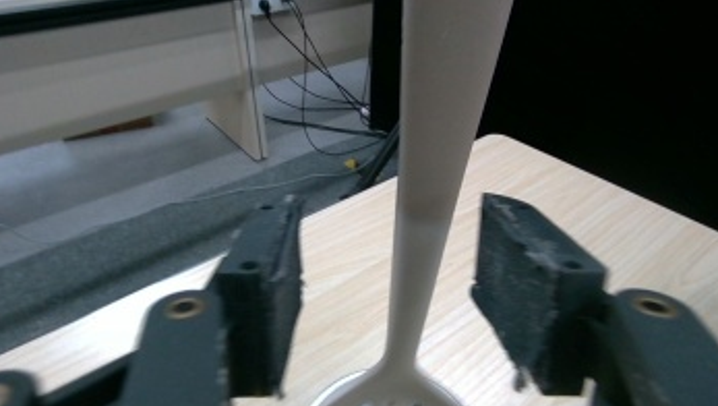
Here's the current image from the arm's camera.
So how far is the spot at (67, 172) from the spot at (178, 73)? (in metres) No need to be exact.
It comes to 0.74 m.
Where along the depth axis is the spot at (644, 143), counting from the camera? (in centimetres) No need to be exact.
The camera is 100 cm from the spot at (644, 143).
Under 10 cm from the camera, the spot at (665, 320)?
yes
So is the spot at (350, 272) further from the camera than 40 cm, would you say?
yes
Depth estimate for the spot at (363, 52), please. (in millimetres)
I'd say 2043 mm.
